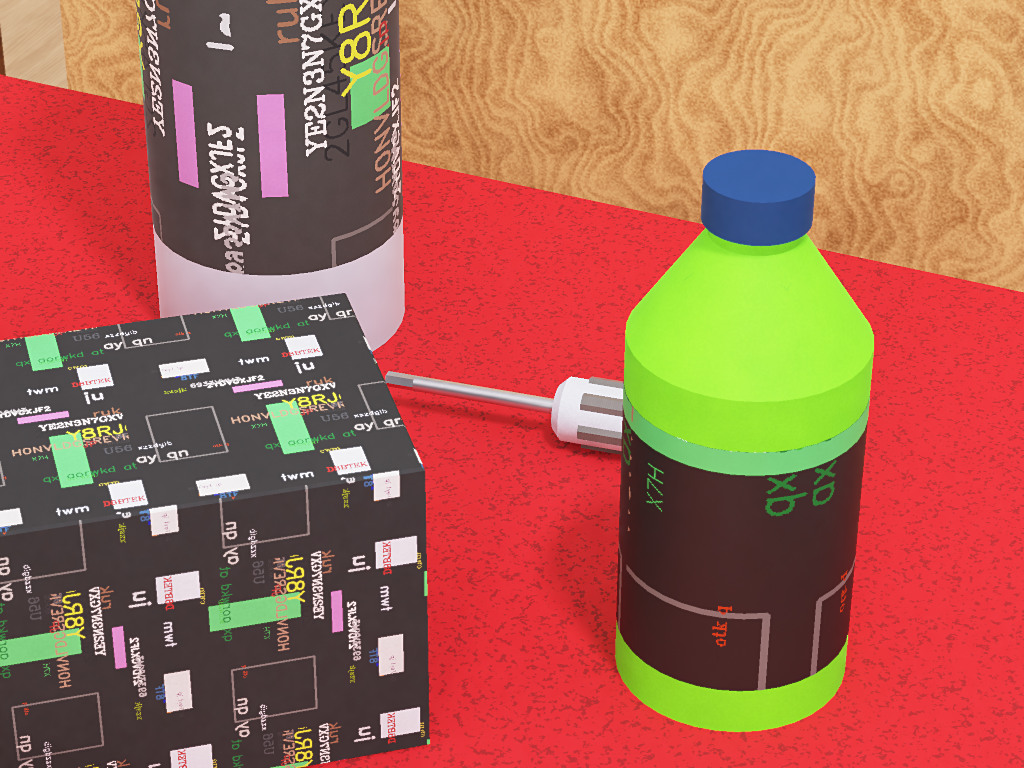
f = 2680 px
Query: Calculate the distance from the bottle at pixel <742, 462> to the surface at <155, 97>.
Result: 27.7 cm
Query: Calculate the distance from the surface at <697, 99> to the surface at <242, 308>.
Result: 47.8 cm
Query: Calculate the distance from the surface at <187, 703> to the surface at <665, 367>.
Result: 16.0 cm
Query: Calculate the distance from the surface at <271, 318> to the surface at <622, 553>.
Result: 12.2 cm
